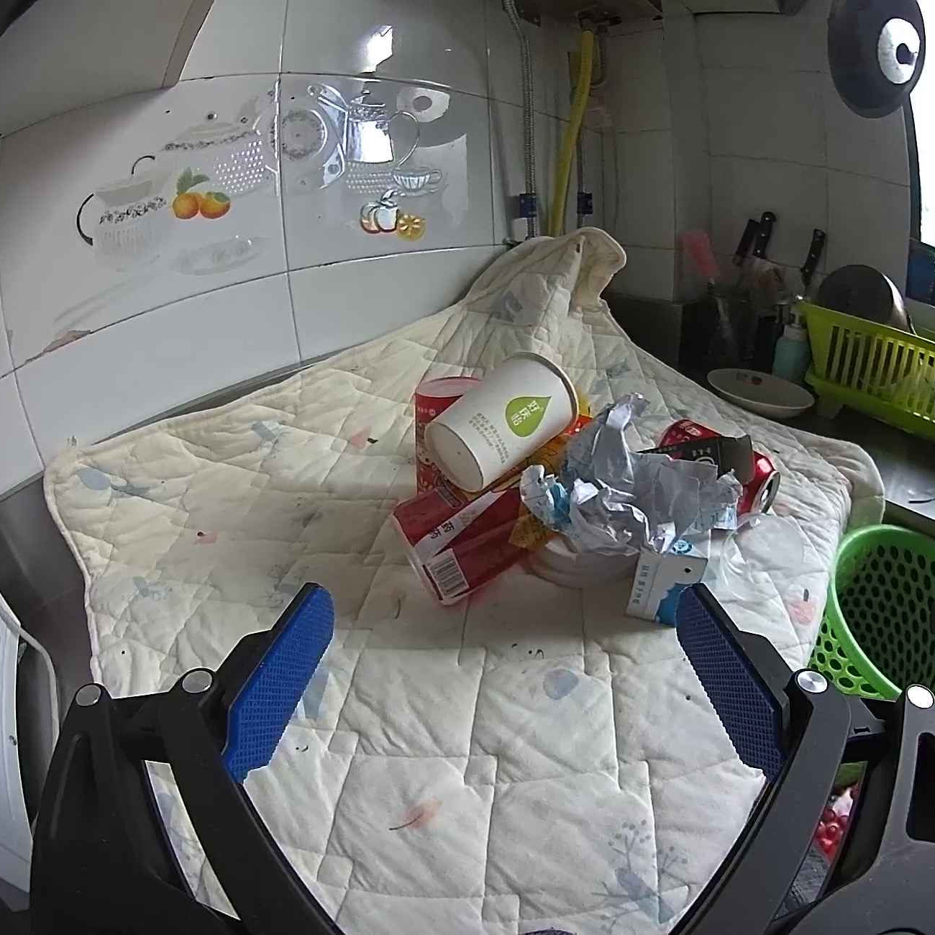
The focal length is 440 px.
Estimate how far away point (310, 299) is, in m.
0.447
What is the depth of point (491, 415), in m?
0.265
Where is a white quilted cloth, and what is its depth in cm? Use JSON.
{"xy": [357, 690], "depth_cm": 22.9}
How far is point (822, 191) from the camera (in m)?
0.622
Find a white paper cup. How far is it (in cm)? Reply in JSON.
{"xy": [501, 424], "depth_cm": 26.5}
